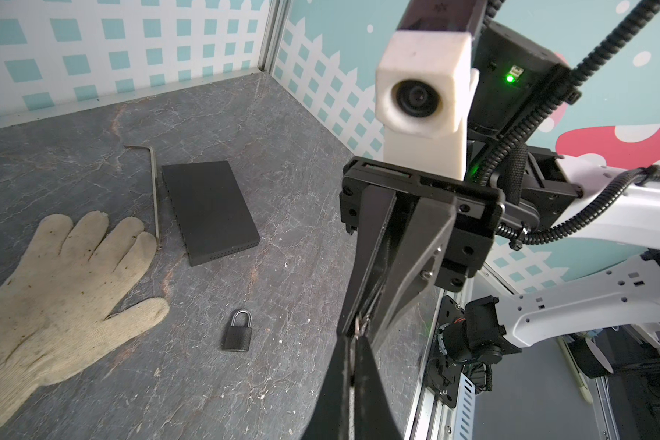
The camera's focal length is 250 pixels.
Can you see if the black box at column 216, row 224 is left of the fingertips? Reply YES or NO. YES.
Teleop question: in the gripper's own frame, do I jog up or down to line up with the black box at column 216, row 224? Down.
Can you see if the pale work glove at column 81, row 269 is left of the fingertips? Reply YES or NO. YES.
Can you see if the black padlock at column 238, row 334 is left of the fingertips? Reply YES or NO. YES.
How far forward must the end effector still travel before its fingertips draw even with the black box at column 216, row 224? 27.5 cm.
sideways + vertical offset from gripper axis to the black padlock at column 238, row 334 14.9 cm left / 20.3 cm down.
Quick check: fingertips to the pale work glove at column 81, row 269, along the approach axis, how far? 17.8 cm.
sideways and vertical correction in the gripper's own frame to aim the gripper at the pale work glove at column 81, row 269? 31.9 cm left / 10.2 cm down.
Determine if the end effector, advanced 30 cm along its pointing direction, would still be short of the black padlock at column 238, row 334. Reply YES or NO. NO.
